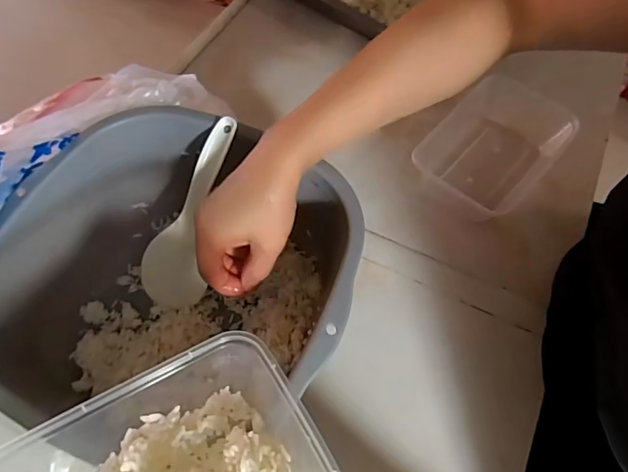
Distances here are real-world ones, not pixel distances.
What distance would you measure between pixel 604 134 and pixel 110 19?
212.6 centimetres

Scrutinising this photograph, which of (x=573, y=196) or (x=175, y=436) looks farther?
(x=573, y=196)

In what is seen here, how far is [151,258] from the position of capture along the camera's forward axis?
0.415 metres

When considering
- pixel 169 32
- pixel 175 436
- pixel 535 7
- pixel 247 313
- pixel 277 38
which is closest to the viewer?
pixel 175 436

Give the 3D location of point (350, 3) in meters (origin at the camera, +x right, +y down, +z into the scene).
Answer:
(0.046, -0.286, 0.562)

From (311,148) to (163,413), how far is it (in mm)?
195

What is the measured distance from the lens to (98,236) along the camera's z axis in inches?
16.56

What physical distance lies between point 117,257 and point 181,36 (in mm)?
1925

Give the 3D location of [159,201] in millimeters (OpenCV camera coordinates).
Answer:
(-154, -35, 457)

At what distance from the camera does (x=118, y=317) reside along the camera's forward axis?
41.1 cm

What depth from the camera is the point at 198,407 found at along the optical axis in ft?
0.811

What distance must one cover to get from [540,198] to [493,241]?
7.5 cm

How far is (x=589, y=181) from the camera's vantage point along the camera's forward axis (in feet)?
1.569

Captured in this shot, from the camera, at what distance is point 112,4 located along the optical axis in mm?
1985

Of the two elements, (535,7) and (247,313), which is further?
(247,313)

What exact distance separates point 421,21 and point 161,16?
203.3cm

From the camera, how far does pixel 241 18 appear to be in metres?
0.614

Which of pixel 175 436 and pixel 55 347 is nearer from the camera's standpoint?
pixel 175 436

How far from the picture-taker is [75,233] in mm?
398

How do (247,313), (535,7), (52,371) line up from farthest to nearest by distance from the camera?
(247,313) → (52,371) → (535,7)

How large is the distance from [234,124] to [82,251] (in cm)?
17.9

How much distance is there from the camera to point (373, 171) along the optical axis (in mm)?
496

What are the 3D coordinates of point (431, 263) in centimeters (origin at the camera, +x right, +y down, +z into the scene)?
(11.4, 2.6, 44.3)
